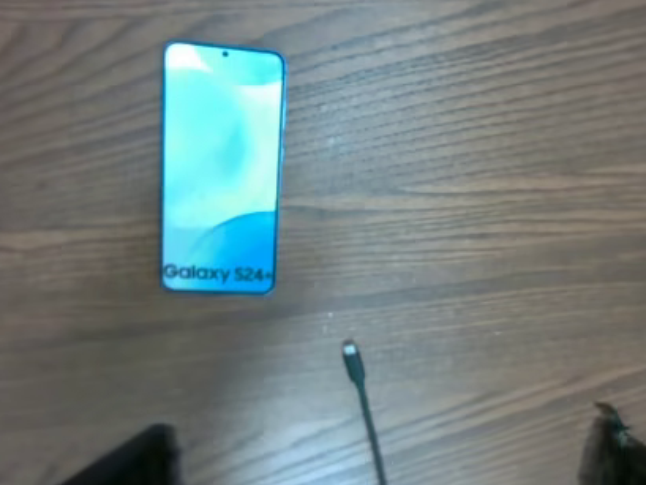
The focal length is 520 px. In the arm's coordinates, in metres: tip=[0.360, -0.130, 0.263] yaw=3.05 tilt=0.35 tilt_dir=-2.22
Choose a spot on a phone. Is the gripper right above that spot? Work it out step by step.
Phone: at (223, 165)
Going straight down, the gripper lands at: (291, 256)
Gap right in the image ≈ -0.043 m
Gap up in the image ≈ 0.060 m
Image right, in the arm's axes = (cos(yaw), sin(yaw)) = (cos(3.05), sin(3.05)) = (-0.996, 0.091)
Image up, in the arm's axes = (-sin(yaw), cos(yaw)) = (-0.091, -0.996)
Move = gap right × image right + gap up × image up = -0.043 × (-0.996, 0.091) + 0.060 × (-0.091, -0.996) = (0.037, -0.064) m
Target = tip + move = (0.360, -0.130) + (0.037, -0.064) = (0.397, -0.194) m
Distance to move = √(0.037² + (-0.064)²) = 0.074 m
Lined up (within 0.02 m)? 0.074 ≥ 0.02, so no
